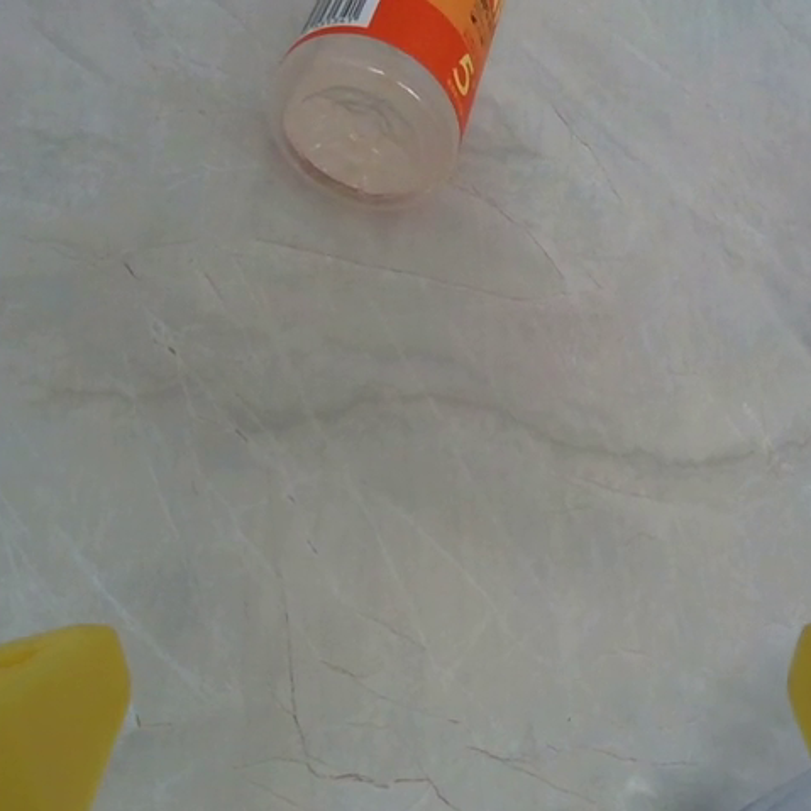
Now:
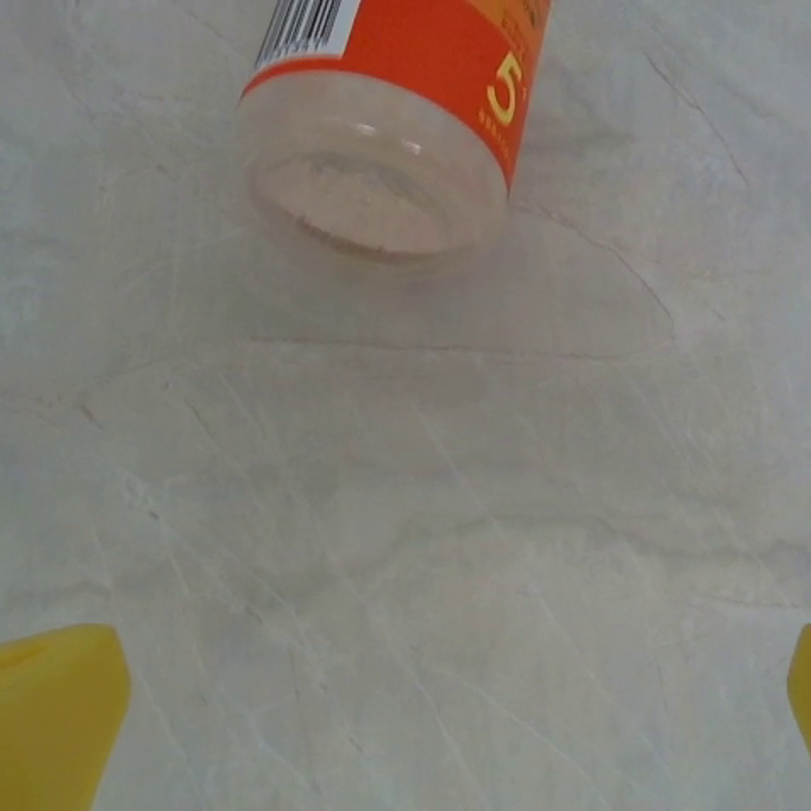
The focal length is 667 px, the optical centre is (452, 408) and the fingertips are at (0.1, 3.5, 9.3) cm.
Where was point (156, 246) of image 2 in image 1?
[193, 163]
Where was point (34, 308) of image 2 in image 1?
[97, 188]
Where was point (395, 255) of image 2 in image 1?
[370, 196]
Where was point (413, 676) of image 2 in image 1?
[361, 501]
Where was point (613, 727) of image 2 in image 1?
[511, 564]
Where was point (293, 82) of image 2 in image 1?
[331, 39]
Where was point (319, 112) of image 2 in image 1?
[348, 58]
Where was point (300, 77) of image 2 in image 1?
[337, 36]
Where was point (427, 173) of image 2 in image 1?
[413, 111]
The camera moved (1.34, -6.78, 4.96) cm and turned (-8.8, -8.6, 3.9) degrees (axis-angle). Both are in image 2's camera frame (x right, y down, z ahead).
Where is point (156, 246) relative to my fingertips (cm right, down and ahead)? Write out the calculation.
Same point in image 1: (193, 163)
Lens distortion: small
Corrected for the turn = (193, 163) rotated by (8.8, 8.6, -3.9) degrees = (270, 70)
Shift in y = 70 - 246 = -176 px
Pixels from centre = 70 - 408 = -338 px
Depth = (focal length * move down - pixels from centre * move ahead) / shift = (667 * (-6.78) - (-338) * 4.96) / (-176) = (-4522.26 - (-1676.48)) / (-176) = -2845.78 / (-176) = 16.2 cm
Right of the camera = (x - centre x) * depth / focal length = (156 - 452) * 16.2 / 667 = -7.2 cm
Down from the camera = (y - centre y) * depth / focal length = (246 - 408) * 16.2 / 667 = -3.9 cm
From the fingertips = (right, down, depth) - fingertips = (-7.2, -3.9, 16.2) - (0.1, 3.5, 9.3) = (-7.3, -7.4, 6.9) cm
Between the fingers? no
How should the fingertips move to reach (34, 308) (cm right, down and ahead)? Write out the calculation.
Same point in image 1: (97, 188)
Lens distortion: small
Corrected for the turn = (97, 188) rotated by (8.8, 8.6, -3.9) degrees = (183, 109)
Shift in y = 109 - 308 = -199 px
Pixels from centre = 109 - 408 = -299 px
Depth = (focal length * move down - pixels from centre * move ahead) / shift = (667 * (-6.78) - (-299) * 4.96) / (-199) = (-4522.26 - (-1483.04)) / (-199) = -3039.22 / (-199) = 15.3 cm
Right of the camera = (x - centre x) * depth / focal length = (34 - 452) * 15.3 / 667 = -9.6 cm
Down from the camera = (y - centre y) * depth / focal length = (308 - 408) * 15.3 / 667 = -2.3 cm
From the fingertips = (right, down, depth) - fingertips = (-9.6, -2.3, 15.3) - (0.1, 3.5, 9.3) = (-9.7, -5.8, 6.0) cm
Between the fingers? no
